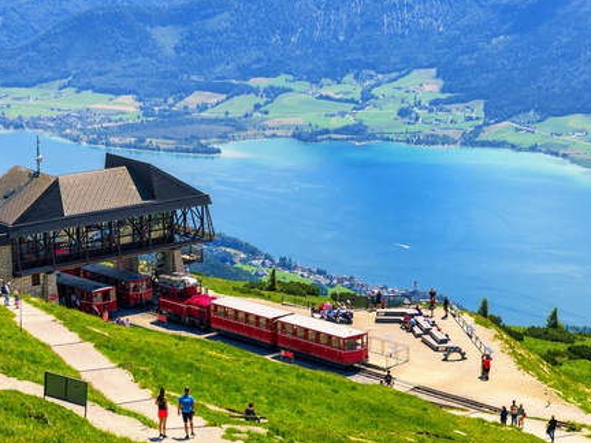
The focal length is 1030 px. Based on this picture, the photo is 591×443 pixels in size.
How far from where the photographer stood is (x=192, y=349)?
1916 inches

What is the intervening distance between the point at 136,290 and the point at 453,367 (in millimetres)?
20455

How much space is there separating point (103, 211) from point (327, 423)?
29.0 metres

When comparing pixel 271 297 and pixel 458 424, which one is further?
pixel 271 297

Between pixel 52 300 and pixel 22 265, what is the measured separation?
8.60 ft

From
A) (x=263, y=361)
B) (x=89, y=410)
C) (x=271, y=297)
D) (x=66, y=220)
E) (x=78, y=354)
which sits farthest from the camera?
(x=271, y=297)

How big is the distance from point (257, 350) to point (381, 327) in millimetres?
9981

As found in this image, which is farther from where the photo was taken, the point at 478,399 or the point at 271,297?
the point at 271,297

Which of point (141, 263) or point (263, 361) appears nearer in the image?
point (263, 361)

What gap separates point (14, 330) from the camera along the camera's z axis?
41938 millimetres

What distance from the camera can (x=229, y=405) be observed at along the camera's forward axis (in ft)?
122

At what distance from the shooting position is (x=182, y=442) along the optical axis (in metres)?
29.9

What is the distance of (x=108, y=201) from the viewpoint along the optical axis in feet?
209

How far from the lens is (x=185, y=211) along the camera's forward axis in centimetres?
6756

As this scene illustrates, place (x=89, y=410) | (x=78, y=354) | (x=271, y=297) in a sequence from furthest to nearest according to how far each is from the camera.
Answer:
(x=271, y=297), (x=78, y=354), (x=89, y=410)

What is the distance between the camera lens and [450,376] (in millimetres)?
53901

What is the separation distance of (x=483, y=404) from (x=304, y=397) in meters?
12.1

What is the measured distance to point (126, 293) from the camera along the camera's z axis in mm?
63576

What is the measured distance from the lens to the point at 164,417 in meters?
30.5

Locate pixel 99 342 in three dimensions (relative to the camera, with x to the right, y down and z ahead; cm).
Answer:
(-795, 491, 4216)

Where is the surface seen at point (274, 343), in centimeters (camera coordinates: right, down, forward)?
(-116, 670, 5656)

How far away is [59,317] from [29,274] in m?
13.2

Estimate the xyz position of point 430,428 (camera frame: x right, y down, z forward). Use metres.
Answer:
(5.34, 8.22, 40.74)
